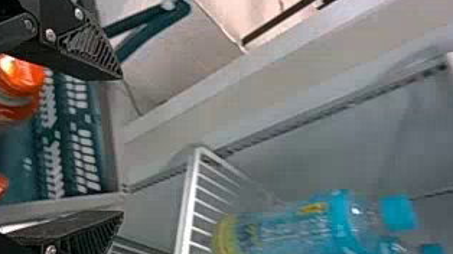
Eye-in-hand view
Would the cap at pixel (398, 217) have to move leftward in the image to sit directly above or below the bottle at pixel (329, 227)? Yes
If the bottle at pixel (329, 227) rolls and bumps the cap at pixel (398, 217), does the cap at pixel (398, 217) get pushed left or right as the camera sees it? Right
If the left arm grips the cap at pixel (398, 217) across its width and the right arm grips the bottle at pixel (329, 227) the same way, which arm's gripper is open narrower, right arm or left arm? Left arm
